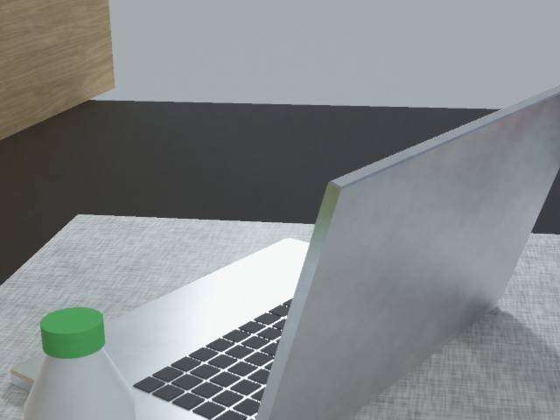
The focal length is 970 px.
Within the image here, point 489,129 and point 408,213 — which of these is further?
point 489,129

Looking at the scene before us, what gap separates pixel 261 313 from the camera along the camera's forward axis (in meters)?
0.790

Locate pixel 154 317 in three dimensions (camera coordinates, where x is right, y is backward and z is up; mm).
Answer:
(-102, -787, -87)

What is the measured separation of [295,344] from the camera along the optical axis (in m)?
0.522

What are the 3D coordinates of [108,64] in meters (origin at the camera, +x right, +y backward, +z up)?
(-0.960, -5.422, 0.817)

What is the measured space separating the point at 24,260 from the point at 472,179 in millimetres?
2598

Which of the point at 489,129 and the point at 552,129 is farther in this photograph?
the point at 552,129

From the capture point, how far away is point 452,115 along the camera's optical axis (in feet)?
15.632

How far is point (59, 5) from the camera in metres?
4.857

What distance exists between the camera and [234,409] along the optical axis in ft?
2.129

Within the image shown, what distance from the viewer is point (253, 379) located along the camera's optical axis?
2.249ft

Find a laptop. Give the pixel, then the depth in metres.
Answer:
(357, 285), 0.550 metres

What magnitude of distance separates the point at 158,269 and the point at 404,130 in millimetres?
3679

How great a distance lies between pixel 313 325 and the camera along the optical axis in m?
0.529

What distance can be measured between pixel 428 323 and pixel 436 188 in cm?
15.6

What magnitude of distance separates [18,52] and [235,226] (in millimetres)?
3777

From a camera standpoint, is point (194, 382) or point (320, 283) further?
point (194, 382)

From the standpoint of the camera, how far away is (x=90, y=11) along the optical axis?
5.168m
